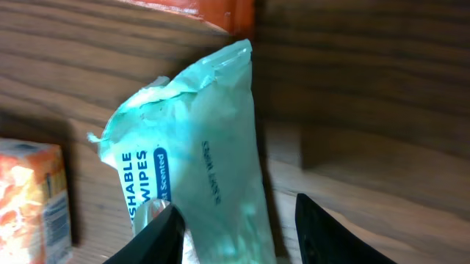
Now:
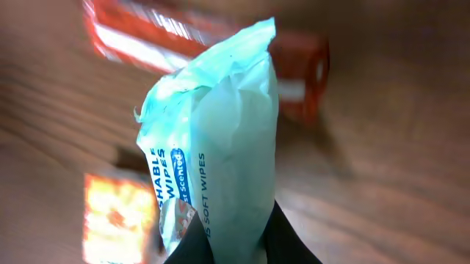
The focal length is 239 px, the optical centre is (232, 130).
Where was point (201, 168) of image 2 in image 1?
moved
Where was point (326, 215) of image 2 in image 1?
[282, 180]
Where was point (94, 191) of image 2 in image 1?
out of view
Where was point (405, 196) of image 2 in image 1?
[391, 143]
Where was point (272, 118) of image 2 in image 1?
moved
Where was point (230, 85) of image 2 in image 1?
moved
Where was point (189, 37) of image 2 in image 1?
out of view
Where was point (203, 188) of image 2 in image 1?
moved
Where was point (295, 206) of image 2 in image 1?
hidden
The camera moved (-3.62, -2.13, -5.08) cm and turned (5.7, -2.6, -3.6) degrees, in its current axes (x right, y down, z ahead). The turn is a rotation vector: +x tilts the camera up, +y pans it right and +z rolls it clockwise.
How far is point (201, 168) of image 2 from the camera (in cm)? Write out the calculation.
Match in image 1: it moved, so can't triangulate
Estimated depth ≈ 6.8 cm
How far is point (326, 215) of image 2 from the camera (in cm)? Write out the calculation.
Match in image 1: (282, 180)
Lens distortion: small
With the camera's turn undone = (282, 180) rotated by (-5.7, 2.6, 3.6) degrees = (291, 210)
Disparity in x = 291 − 326 = -35 px
Pixels from centre = 291 − 232 = 59 px
Depth = (focal length × move right − pixels from centre × move ahead) / disparity = (239 × (-3.62) − 59 × (-5.08)) / (-35) = (-865.18 − (-299.72)) / (-35) = -565.46 / (-35) = 16.2 cm
